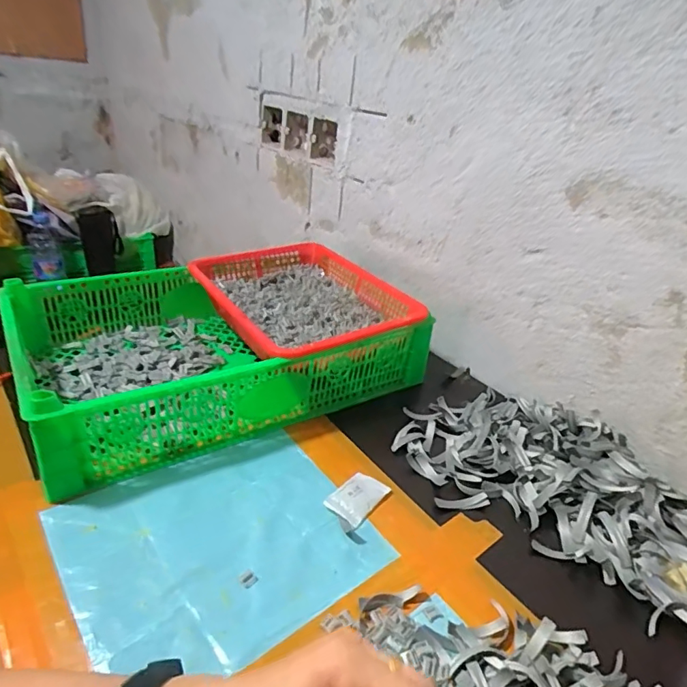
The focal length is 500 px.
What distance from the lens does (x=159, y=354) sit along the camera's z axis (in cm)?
62.1

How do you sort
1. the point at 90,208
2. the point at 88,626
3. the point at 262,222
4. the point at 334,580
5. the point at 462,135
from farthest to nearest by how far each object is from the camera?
the point at 90,208 → the point at 262,222 → the point at 462,135 → the point at 334,580 → the point at 88,626

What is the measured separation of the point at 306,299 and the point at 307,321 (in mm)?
48

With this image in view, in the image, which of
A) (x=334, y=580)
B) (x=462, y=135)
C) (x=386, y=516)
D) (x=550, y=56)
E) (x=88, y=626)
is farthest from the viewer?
(x=462, y=135)

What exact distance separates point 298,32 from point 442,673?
36.54 inches

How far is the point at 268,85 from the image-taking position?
3.166ft

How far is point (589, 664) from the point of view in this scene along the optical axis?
369 mm

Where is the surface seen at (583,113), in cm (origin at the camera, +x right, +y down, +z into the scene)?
(25.9, -24.9, 54.0)

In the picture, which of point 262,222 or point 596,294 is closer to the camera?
point 596,294

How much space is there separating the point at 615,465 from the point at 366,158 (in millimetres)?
572

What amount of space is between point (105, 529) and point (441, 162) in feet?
1.980

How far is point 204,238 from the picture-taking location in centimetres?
142.7

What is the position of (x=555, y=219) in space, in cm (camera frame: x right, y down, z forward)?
(25.0, -14.7, 58.9)

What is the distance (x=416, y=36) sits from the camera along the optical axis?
676 millimetres

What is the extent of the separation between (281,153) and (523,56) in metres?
0.545

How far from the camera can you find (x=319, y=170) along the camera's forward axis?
36.15 inches

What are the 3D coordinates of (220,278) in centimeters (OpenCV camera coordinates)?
(-18.2, -9.6, 73.7)

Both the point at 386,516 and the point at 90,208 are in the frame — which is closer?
the point at 386,516

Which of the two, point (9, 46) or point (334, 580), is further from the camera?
point (9, 46)

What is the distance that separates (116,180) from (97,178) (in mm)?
71

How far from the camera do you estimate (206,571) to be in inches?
16.10

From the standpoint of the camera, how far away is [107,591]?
384 mm

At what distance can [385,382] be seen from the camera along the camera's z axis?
65.8 cm
